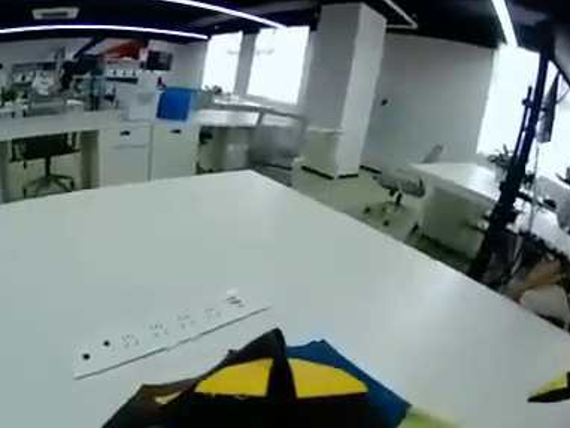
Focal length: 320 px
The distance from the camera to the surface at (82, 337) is 315 mm.
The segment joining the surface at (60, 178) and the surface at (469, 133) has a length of 5290 mm.
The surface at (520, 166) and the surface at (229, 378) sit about 907 mm from each other.
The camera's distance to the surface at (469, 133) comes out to 3977 mm.
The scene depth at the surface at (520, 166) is 682 mm.
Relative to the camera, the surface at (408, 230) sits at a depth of 3136 mm.
